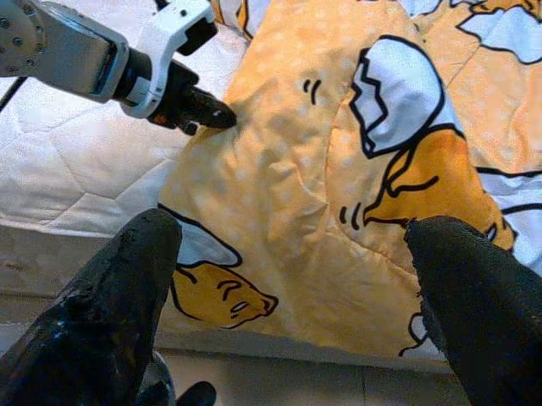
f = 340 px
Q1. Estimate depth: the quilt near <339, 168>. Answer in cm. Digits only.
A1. 34.2

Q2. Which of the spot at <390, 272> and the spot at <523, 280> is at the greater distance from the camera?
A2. spot at <390, 272>

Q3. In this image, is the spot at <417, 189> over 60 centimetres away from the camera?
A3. No

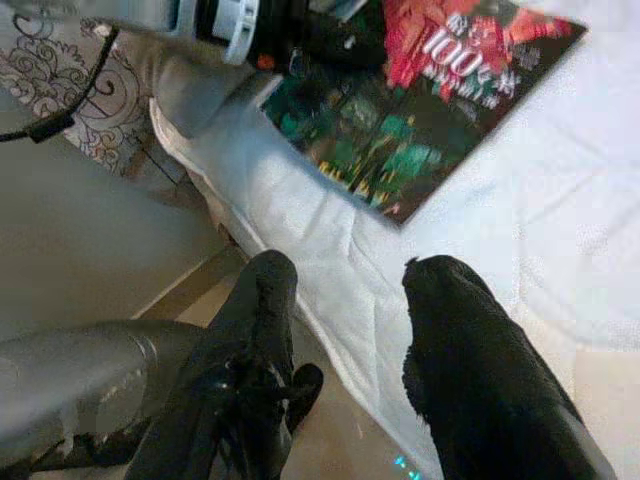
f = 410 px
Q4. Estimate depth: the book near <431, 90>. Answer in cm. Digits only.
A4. 29.2

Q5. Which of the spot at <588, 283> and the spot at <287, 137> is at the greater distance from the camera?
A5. spot at <287, 137>

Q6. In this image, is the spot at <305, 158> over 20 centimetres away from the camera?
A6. Yes

